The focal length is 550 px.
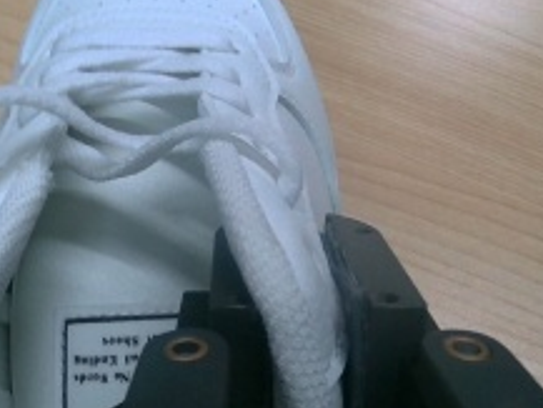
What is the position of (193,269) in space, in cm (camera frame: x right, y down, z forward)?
(-1.7, 1.4, 11.8)

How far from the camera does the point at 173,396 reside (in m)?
0.06

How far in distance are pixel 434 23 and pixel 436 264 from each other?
118 mm

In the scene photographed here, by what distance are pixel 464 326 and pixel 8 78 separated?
0.20 m

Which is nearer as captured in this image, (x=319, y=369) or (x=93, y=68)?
(x=319, y=369)

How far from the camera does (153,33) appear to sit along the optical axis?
0.410 ft

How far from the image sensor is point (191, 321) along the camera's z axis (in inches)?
3.34

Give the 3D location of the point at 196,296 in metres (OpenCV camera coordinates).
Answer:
(-0.013, 0.016, 0.091)

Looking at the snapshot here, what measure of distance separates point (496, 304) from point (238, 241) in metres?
0.14

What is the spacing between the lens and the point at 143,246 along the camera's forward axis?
4.55 inches

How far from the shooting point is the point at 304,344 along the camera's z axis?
0.257ft

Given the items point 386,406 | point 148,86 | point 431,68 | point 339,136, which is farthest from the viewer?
point 431,68

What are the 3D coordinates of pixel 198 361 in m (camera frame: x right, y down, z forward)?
(-0.009, 0.020, 0.068)

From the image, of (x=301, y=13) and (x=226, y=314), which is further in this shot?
(x=301, y=13)

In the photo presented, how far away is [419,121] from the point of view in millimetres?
227

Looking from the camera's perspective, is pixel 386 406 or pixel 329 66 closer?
pixel 386 406

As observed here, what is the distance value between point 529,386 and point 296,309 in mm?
31

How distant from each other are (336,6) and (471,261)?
131mm

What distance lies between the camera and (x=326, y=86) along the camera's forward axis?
0.23m

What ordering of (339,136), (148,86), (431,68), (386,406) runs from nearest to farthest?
(386,406)
(148,86)
(339,136)
(431,68)

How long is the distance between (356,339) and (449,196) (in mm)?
146

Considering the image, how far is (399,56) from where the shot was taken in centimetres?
24.3

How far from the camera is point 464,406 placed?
2.39 inches
